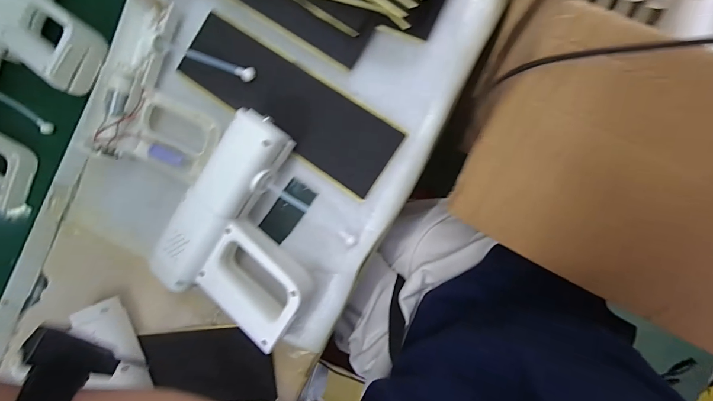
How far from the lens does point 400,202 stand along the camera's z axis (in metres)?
0.412

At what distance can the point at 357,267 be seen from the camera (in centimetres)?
41.3

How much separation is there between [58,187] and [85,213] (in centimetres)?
5.8

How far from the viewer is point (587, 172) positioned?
294mm

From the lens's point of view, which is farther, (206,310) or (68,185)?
(68,185)

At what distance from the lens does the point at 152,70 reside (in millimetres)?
448

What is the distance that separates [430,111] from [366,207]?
0.134m

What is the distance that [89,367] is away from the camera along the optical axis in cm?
30.1

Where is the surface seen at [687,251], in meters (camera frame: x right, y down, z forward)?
(0.280, 0.043, 0.293)

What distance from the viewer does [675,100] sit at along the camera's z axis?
242 mm

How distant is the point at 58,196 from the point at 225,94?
29.2 centimetres

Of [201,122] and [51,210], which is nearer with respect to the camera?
[201,122]

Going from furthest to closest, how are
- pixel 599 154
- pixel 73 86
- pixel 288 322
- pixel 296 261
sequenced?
pixel 73 86 > pixel 296 261 > pixel 288 322 > pixel 599 154

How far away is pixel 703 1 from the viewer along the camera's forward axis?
1.344 feet

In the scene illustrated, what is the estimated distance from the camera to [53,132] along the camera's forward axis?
50.7 centimetres

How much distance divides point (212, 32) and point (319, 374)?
114.2cm

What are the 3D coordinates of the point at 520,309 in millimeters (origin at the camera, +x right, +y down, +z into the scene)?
(194, 129, 409)

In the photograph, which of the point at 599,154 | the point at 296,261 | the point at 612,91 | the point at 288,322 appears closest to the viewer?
the point at 612,91

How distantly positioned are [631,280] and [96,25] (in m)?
0.781

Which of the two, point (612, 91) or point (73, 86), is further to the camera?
point (73, 86)

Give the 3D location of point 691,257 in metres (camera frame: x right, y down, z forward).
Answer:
(0.285, 0.048, 0.294)

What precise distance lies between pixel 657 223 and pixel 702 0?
1.061ft

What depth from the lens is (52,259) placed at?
1.623ft
